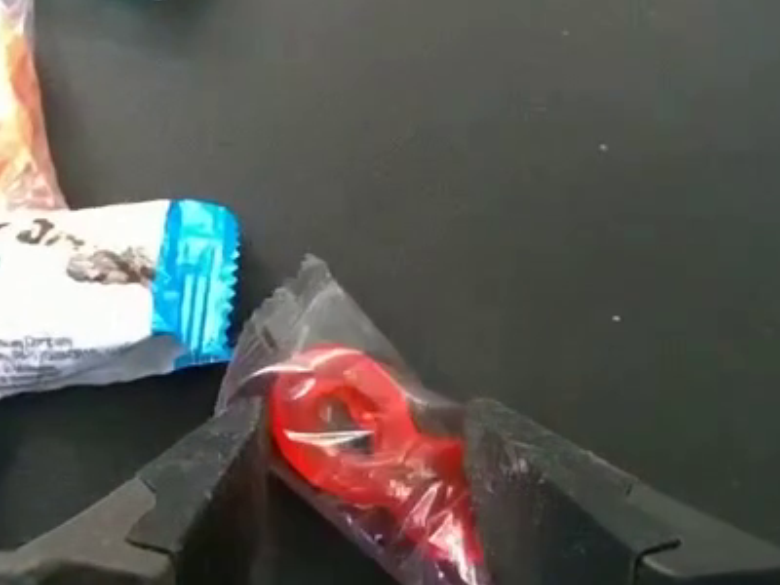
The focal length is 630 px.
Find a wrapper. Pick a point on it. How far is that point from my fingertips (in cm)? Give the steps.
Where the fingertips would meet: at (374, 431), depth ≈ 11.0 cm
Wrapper: at (365, 431), depth ≈ 10.3 cm
Forward = object depth − fingertip depth = 10.3 − 11.0 = -0.7 cm
Right of the fingertips ≈ -0.2 cm
Down from the fingertips ≈ -0.1 cm
Total distance = √(forward² + right² + down²) = √((-0.7)² + (-0.2)² + (-0.1)²) = 0.7 cm
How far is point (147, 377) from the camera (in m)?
0.109
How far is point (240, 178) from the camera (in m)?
0.116
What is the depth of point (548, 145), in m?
0.118
